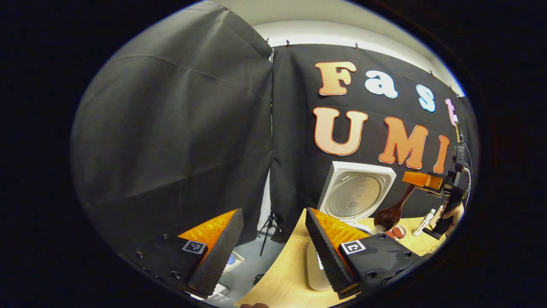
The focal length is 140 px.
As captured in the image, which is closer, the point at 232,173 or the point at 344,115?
the point at 232,173

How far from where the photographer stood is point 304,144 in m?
0.91

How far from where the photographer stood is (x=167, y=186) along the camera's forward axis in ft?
0.97

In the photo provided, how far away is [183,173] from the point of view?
35.5 centimetres

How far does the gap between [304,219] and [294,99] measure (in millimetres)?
854

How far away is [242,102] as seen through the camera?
58.5 centimetres

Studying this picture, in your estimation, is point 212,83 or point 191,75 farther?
point 212,83

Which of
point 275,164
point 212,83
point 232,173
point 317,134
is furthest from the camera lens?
point 275,164

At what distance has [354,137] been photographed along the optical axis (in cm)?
69.9

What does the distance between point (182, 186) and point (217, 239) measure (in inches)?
14.55

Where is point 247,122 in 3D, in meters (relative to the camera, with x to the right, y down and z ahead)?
(-0.133, -0.186, 0.670)

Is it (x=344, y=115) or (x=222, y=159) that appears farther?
(x=344, y=115)

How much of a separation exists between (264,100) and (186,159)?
0.65 m

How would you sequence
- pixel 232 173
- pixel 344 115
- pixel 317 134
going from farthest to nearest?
pixel 317 134, pixel 344 115, pixel 232 173

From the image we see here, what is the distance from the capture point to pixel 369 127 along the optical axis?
640 mm

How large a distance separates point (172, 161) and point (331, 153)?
0.81 metres

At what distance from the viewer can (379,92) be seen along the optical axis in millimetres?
567

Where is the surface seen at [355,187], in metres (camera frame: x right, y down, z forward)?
(0.244, 0.109, 0.344)

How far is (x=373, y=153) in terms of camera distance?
64.9 cm

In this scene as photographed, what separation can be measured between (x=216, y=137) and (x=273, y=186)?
2.197ft

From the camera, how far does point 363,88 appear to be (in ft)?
2.02

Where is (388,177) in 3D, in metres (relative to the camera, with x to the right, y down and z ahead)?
(0.351, 0.078, 0.303)

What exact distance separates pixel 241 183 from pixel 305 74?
90.9 centimetres
